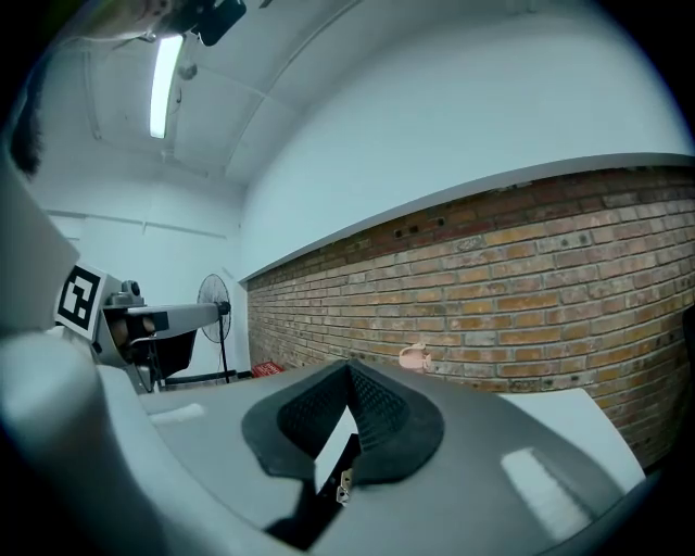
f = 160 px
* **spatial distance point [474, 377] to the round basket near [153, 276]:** can't see any round basket
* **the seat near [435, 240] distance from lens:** not in this picture
